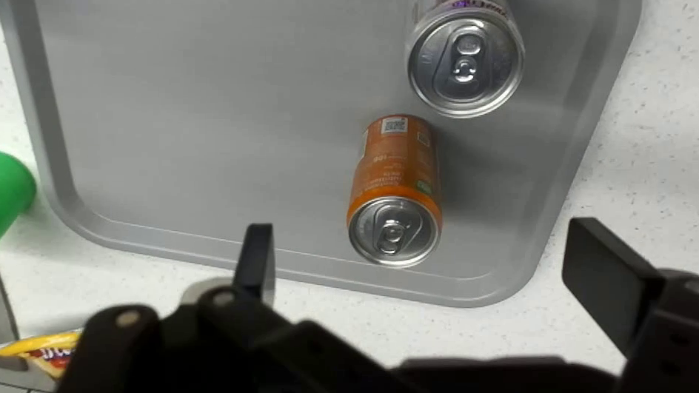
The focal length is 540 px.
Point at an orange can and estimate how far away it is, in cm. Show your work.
Pixel: (395, 180)
Edges: (351, 191), (440, 191)
Size in pixels = 440 - 351 = 89 px
True size ~ 5.3 cm
Depth = focal length * true size / size in pixels = 540 * 5.3 / 89 = 32.2 cm
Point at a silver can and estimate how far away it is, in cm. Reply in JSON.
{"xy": [466, 43], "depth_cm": 24.9}
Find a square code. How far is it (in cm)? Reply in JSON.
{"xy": [394, 124], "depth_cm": 37.3}
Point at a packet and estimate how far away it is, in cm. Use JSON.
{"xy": [43, 349], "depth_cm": 59.0}
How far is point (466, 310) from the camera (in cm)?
48.7
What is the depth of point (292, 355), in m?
0.088
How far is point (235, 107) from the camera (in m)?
0.405
